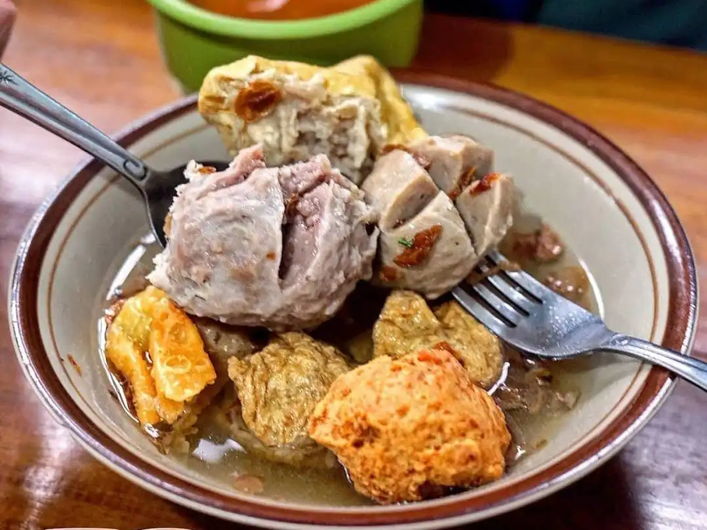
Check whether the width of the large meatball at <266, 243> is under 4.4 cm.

no

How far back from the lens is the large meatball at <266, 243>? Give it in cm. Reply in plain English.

28.6 cm or so.

